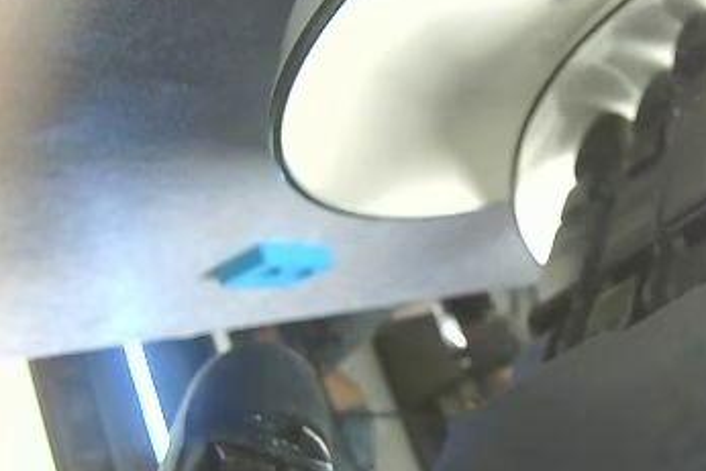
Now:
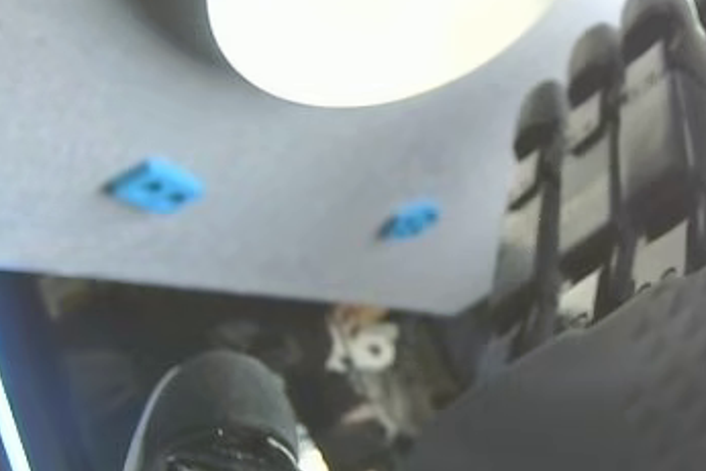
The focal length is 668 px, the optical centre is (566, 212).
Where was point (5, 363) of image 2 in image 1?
[157, 344]
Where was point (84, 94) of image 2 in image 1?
[154, 211]
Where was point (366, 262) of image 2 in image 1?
[526, 260]
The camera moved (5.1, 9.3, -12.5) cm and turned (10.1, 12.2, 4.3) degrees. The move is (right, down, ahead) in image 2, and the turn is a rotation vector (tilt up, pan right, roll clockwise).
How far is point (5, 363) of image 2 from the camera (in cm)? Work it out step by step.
Same point in image 1: (157, 344)
Lens distortion: small
With the camera's turn undone = (157, 344) rotated by (-10.1, -12.2, -4.3) degrees = (-90, 556)
Parallax in y = 556 − 363 = 193 px
Pixels from centre = 556 − 212 = 344 px
Depth = (focal length × move down − pixels from centre × move ahead) / parallax = (668 × 9.3 − 344 × (-12.5)) / 193 = (6212.4 − (-4300)) / 193 = 10512.4 / 193 = 54.5 cm
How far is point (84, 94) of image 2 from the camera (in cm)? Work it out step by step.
Same point in image 1: (154, 211)
Lens distortion: small
With the camera's turn undone = (154, 211) rotated by (-10.1, -12.2, -4.3) degrees = (-83, 385)
Parallax in y = 385 − 94 = 291 px
Pixels from centre = 385 − 212 = 173 px
Depth = (focal length × move down − pixels from centre × move ahead) / parallax = (668 × 9.3 − 173 × (-12.5)) / 291 = (6212.4 − (-2162.5)) / 291 = 8374.9 / 291 = 28.8 cm
